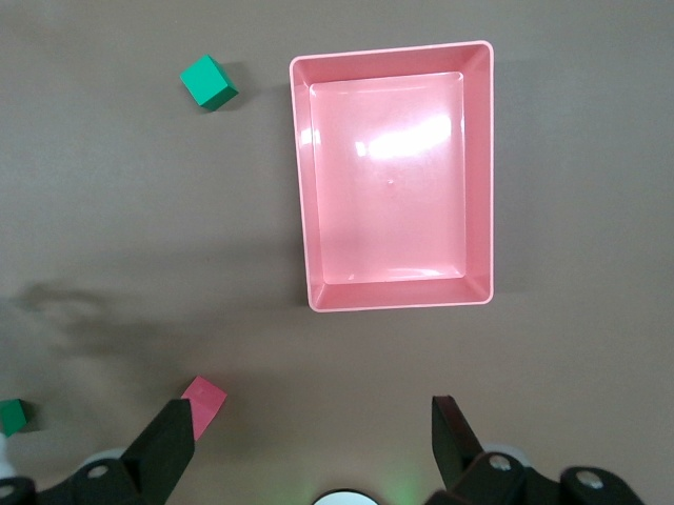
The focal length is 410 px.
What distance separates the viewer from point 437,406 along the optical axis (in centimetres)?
13.7

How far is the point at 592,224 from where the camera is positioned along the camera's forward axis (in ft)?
1.95

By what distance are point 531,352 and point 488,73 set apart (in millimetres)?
426

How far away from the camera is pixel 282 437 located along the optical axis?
704 millimetres

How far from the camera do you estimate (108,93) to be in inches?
23.57

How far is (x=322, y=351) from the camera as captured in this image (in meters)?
0.67

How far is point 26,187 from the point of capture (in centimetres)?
63.8

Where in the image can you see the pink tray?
(298, 179)

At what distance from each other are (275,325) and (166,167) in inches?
11.69

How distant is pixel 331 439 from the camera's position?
69.9 centimetres

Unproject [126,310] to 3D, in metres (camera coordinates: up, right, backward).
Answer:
(-0.094, -0.352, -0.671)

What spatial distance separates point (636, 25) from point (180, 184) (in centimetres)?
67.2

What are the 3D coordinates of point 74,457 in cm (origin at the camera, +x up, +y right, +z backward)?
(-37.3, -48.7, -74.1)

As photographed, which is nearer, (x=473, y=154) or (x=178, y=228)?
(x=473, y=154)

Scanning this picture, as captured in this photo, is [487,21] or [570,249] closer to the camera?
[487,21]

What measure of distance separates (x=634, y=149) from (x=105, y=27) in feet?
2.54

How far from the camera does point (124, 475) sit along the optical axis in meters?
0.10
